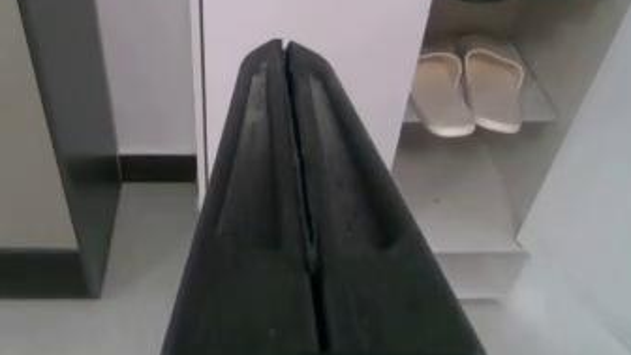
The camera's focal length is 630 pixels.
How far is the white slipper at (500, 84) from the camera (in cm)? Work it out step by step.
Physical size ~ 7.7 cm
Edge pixels: (466, 84), (521, 84)
Size in pixels = 521 - 466 = 55 px
Distance = focal length * physical size / size in pixels = 630 * 7.7 / 55 = 88.2 cm
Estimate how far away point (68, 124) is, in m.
0.82
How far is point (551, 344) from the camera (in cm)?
99.6
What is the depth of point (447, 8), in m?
0.97
